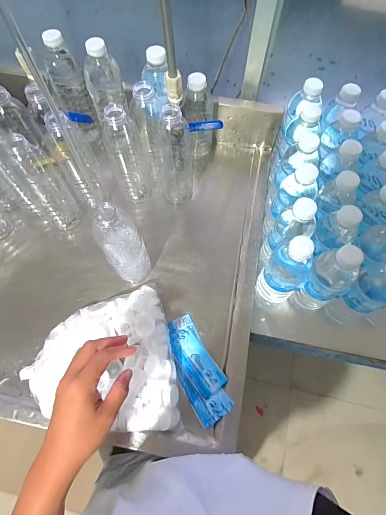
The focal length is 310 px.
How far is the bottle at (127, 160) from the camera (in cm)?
55.6
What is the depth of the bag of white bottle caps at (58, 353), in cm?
48.1
